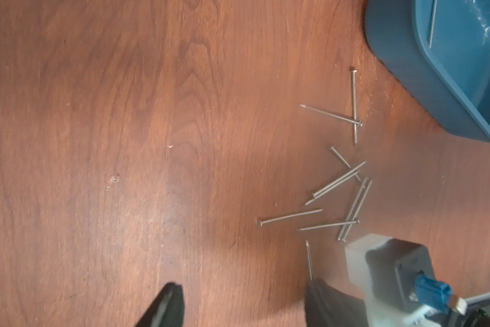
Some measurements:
How far are the pincers' tips from the nail seen at <307, 107> in cm? Digits only.
Answer:
18.5
